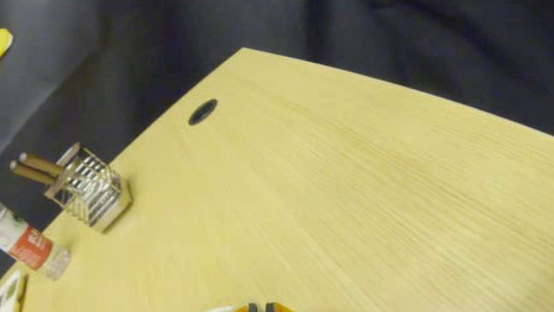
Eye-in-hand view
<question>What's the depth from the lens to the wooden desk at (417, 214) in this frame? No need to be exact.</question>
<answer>The wooden desk at (417, 214) sits about 20 cm away.</answer>
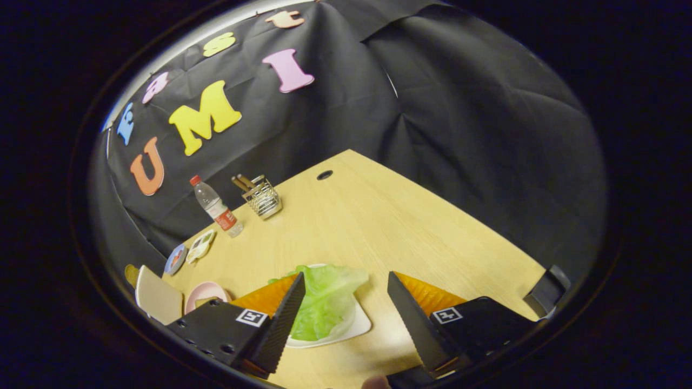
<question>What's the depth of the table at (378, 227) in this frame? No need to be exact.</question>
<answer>The table at (378, 227) sits about 27 cm away.</answer>
